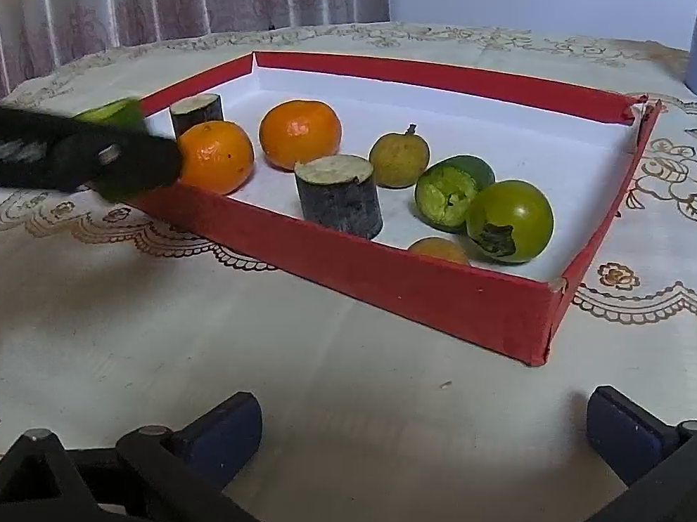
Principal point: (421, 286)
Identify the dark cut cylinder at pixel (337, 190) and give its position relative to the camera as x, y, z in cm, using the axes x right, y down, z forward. (-3.5, -3.4, 20.9)
